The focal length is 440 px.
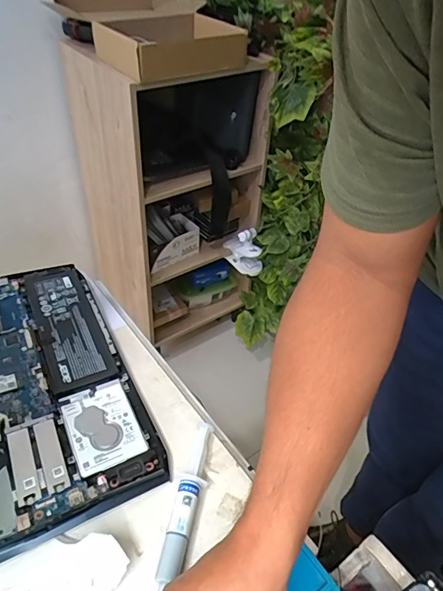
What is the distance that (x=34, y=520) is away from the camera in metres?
0.392

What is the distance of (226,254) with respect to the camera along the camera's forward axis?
4.531 feet

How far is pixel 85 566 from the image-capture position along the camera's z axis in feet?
1.262

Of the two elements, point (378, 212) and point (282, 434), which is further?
point (282, 434)

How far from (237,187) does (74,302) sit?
78.7 centimetres

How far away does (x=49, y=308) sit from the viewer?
58.7 centimetres

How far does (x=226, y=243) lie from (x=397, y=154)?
109.8cm

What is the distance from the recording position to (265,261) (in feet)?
4.200

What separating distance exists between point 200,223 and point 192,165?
0.756ft

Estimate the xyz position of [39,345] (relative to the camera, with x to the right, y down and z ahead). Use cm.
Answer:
(-22.9, 6.3, 54.7)

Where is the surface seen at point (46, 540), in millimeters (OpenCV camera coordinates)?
(-160, 224, 397)

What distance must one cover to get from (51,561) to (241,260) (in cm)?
104.2

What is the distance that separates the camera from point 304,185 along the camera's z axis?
1.145 m

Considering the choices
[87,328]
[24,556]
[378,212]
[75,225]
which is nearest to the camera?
[378,212]

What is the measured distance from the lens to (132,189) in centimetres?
103.9

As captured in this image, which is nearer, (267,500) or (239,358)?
(267,500)

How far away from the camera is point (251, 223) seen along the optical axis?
132.4cm

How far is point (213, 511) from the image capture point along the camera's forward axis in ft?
1.410

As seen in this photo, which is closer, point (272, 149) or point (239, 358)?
point (272, 149)

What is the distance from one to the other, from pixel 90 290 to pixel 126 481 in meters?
0.302

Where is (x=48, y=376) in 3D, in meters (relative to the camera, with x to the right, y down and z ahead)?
(-0.203, 0.095, 0.512)

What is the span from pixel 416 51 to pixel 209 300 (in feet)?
4.331

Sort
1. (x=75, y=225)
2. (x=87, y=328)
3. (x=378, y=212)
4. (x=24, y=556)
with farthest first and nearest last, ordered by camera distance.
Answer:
(x=75, y=225)
(x=87, y=328)
(x=24, y=556)
(x=378, y=212)
